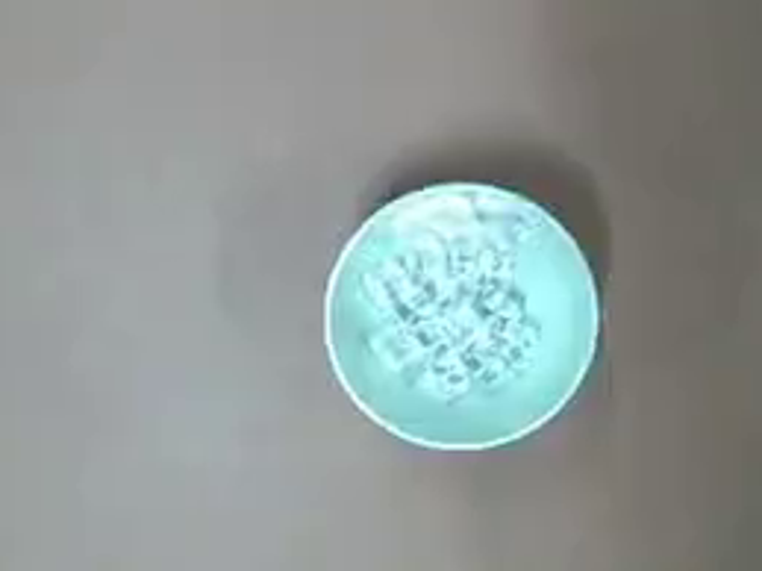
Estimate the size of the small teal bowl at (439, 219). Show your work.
Physical span ≈ 13.8 cm
Opposite edges: (325, 316), (598, 316)
Apparent span = 598 − 325 = 273 px
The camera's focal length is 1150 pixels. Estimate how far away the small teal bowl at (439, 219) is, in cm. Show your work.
Distance = focal length × physical span ÷ apparent span = 1150 × 13.8 ÷ 273 = 58.1 cm
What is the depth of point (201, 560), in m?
0.633
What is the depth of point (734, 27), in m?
0.596
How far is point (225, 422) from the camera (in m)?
0.622
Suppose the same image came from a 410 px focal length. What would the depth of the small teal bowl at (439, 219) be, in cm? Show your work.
Distance = focal length × physical span ÷ apparent span = 410 × 13.8 ÷ 273 = 20.7 cm
